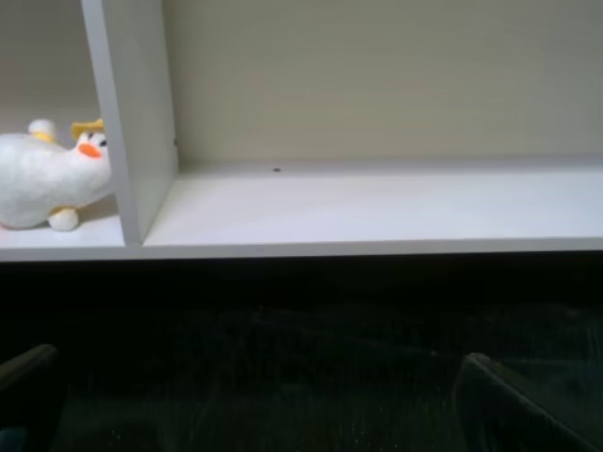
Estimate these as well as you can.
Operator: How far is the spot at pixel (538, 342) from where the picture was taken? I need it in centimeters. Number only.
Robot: 36.1
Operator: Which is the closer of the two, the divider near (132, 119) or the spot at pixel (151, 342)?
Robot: divider near (132, 119)
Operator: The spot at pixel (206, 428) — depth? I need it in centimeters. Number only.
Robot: 27.3
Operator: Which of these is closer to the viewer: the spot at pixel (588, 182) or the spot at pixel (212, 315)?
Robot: spot at pixel (212, 315)
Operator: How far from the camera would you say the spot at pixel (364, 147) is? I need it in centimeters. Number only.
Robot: 47.8
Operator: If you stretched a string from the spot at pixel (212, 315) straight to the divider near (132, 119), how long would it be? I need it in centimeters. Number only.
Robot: 18.6
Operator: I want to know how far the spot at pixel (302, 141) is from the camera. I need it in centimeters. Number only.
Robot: 46.6
